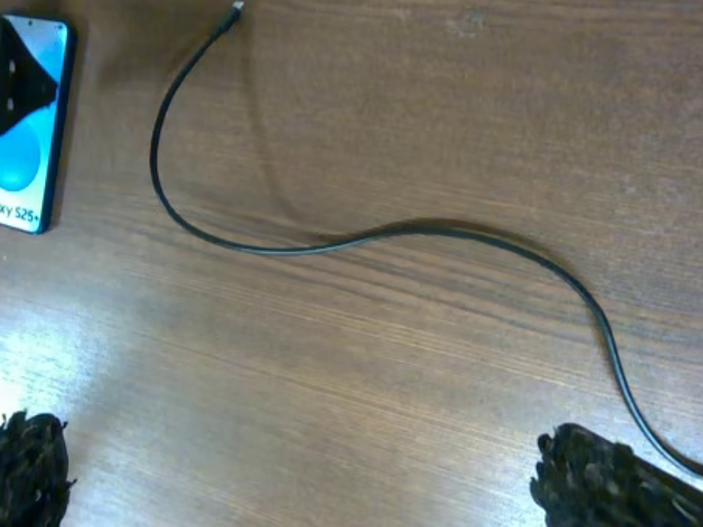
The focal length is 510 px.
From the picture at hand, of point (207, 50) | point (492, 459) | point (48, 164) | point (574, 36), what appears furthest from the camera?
point (48, 164)

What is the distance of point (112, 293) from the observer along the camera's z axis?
0.363m

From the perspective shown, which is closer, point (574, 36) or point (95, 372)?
point (574, 36)

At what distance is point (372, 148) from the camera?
1.039 feet

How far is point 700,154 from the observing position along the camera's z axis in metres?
0.281

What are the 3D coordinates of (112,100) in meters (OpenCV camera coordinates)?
(-0.175, -0.119, 0.354)

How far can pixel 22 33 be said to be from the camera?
35.7 centimetres

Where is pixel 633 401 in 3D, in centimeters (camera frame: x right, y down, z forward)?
(15.7, 7.7, 29.5)

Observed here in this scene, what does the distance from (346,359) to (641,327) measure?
170 millimetres

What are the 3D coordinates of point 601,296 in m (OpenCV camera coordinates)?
(0.140, 0.018, 0.295)

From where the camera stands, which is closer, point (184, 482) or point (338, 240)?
point (338, 240)

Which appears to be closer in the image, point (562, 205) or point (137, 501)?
point (562, 205)

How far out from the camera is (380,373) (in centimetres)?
32.5

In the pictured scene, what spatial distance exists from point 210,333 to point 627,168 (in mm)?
276

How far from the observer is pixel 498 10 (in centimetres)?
29.7

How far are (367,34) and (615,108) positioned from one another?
0.148 m

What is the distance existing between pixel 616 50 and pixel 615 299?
5.40 inches

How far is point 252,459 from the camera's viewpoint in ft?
1.141

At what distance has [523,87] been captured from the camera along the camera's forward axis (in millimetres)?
296

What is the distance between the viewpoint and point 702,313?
11.26 inches

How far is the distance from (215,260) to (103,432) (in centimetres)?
16.6

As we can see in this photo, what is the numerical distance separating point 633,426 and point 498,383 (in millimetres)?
75

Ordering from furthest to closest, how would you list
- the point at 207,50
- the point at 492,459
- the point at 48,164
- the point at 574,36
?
the point at 48,164 → the point at 207,50 → the point at 492,459 → the point at 574,36
